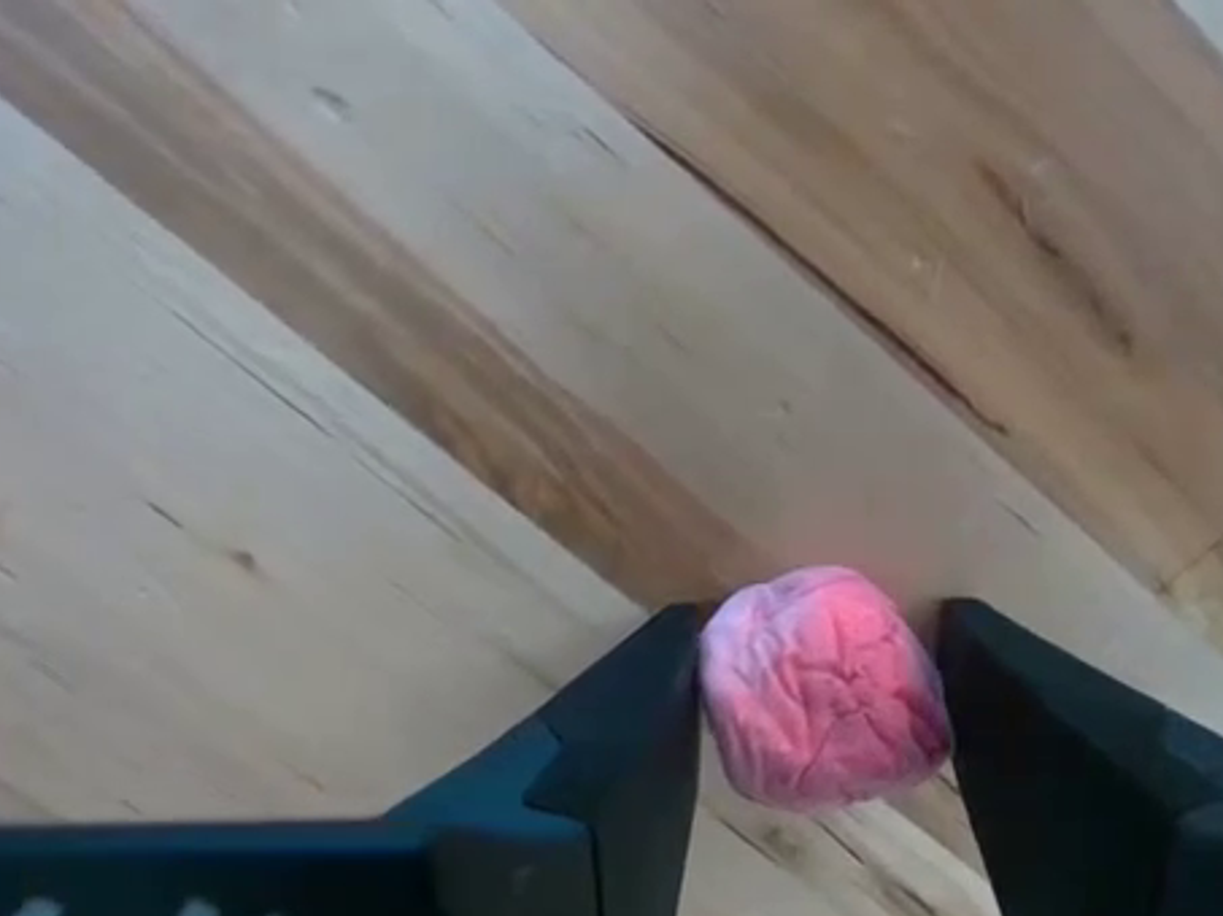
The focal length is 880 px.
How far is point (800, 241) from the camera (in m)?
0.089
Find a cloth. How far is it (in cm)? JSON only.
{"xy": [816, 666], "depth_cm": 8.9}
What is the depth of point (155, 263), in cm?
9.4
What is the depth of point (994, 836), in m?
0.088
